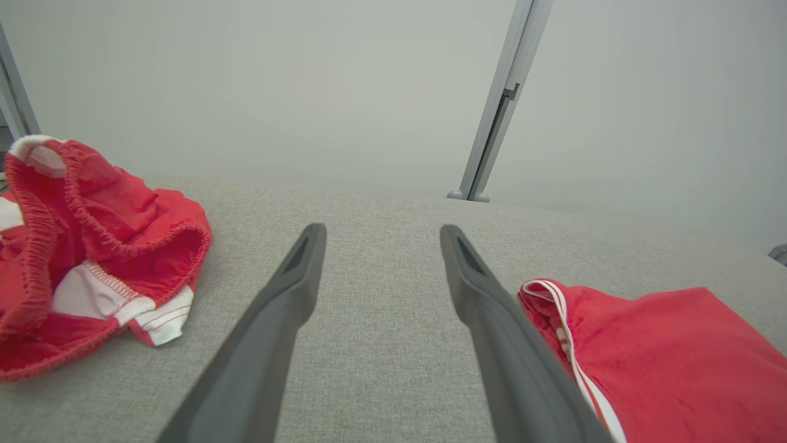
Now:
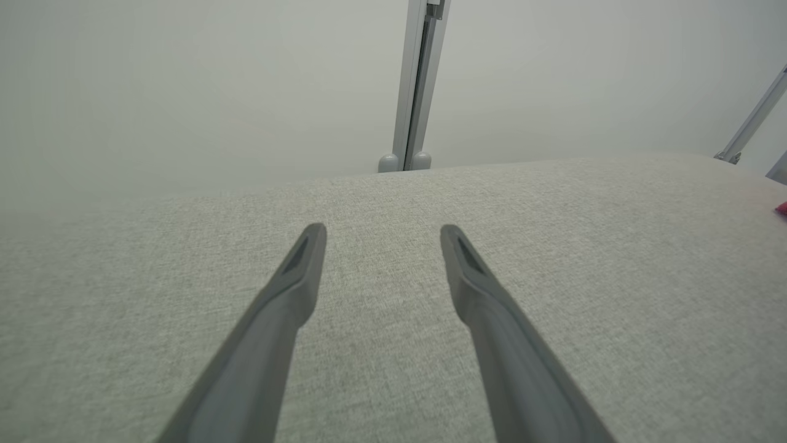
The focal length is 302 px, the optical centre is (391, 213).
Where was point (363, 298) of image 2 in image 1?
[437, 248]
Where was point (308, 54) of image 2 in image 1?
[415, 114]
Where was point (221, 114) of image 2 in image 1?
[349, 144]
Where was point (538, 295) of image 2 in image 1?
[527, 268]
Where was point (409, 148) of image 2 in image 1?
[473, 188]
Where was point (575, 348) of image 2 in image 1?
hidden
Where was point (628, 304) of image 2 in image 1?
[578, 284]
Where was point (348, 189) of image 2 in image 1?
[432, 202]
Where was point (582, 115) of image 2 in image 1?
[629, 186]
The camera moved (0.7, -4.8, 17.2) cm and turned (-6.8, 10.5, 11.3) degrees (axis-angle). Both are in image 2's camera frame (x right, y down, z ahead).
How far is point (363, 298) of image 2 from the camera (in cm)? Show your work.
Same point in image 1: (437, 248)
Lens distortion: small
Without the rotation = (437, 248) rotated by (6.8, -10.5, -11.3) degrees = (384, 208)
Parallax in y = 208 − 298 = -90 px
Pixels from centre = 208 − 213 = -5 px
Depth = (focal length × move down − pixels from centre × move ahead) ÷ parallax = (302 × (-4.8) − (-5) × 17.2) ÷ (-90) = (-1449.6 − (-86)) ÷ (-90) = -1363.6 ÷ (-90) = 15.2 cm
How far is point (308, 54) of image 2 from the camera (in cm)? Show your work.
Same point in image 1: (415, 114)
Lens distortion: small
Without the rotation = (415, 114) rotated by (6.8, -10.5, -11.3) degrees = (335, 74)
Parallax in x = 335 − 308 = 27 px
Pixels from centre = 335 − 391 = -56 px
Depth = (focal length × move right − pixels from centre × move ahead) ÷ parallax = (302 × 0.7 − (-56) × 17.2) ÷ 27 = (211.4 − (-963.2)) ÷ 27 = 1174.6 ÷ 27 = 43.5 cm
